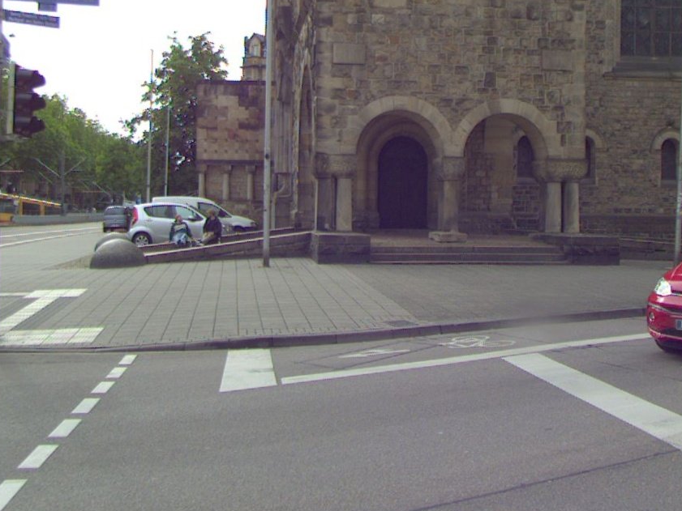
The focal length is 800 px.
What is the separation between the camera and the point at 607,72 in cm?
2805

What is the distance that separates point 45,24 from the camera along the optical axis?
31.9ft

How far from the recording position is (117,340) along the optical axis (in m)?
9.24

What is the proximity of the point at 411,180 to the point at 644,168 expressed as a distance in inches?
339

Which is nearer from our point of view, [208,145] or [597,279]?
[597,279]

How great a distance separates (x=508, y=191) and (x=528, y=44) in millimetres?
8135

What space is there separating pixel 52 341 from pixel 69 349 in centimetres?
38

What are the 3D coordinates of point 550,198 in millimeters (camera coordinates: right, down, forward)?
(5396, -1442, 20719)

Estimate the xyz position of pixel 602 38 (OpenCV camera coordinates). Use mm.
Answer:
(9224, -7387, 28018)

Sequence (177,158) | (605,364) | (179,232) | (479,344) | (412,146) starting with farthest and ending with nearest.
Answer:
(177,158) > (412,146) > (179,232) > (479,344) > (605,364)

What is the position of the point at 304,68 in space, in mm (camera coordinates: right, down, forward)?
(-1089, -5328, 23358)

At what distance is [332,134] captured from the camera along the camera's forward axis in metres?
19.7

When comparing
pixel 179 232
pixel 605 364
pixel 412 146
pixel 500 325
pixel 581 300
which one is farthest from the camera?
pixel 412 146

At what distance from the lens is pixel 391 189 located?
2649 cm

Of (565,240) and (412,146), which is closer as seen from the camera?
(565,240)

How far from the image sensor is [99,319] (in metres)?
10.6

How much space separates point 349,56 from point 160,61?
127 ft

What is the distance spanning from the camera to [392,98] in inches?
783

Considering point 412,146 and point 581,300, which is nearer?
point 581,300

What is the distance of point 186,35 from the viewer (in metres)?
50.4

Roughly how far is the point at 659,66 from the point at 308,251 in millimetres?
16684

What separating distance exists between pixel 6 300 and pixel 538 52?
14.2 meters

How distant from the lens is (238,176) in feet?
116
